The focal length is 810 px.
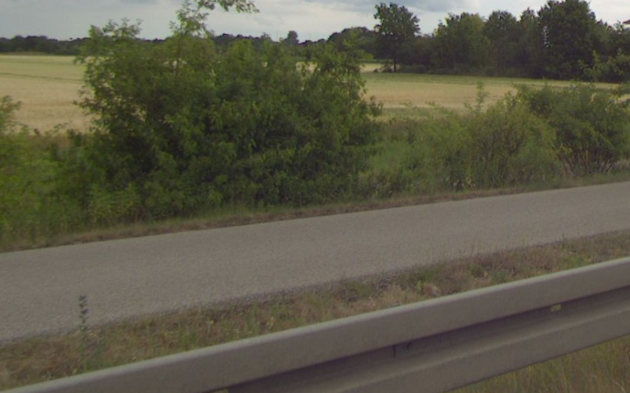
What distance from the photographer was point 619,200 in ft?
31.6

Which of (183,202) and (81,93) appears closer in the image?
(183,202)

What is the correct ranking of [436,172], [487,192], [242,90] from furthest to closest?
[436,172] > [487,192] > [242,90]

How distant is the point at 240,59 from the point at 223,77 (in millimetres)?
329

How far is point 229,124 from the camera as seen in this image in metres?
10.1

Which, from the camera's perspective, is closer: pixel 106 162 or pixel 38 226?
pixel 38 226

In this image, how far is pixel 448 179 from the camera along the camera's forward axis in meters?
11.8

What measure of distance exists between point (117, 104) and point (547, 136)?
597cm

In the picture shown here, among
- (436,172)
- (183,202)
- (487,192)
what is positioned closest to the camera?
(183,202)

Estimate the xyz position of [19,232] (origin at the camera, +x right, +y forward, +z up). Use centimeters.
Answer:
(-282, 862, -30)

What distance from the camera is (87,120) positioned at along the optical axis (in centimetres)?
992

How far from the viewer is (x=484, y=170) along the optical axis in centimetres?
1212

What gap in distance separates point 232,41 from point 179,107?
1.35 metres

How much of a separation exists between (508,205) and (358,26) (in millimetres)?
3496

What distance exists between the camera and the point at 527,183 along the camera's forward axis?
11005 mm

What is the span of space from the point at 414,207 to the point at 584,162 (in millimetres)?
5385

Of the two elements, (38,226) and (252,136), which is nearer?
(38,226)

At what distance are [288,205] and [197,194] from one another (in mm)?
1081

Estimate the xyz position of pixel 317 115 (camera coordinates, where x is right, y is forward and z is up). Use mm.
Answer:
(39, 10781, 1026)

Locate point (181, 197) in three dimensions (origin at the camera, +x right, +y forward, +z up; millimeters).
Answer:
(-1409, 9261, 8)

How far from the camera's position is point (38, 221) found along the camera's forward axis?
9.20 metres

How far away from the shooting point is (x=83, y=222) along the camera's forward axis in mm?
9120

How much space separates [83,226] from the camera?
866 centimetres
